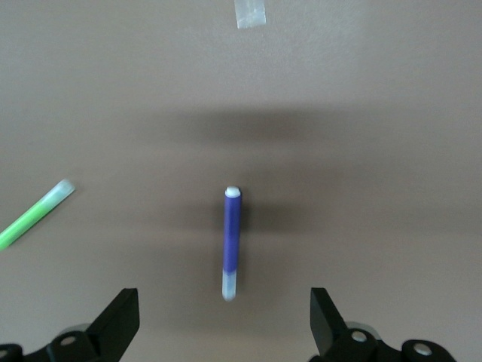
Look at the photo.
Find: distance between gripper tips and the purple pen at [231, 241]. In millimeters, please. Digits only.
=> 139
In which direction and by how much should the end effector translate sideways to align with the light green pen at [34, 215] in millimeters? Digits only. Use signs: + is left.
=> 218
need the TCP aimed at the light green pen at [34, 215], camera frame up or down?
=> up
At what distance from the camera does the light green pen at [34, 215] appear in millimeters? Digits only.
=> 315
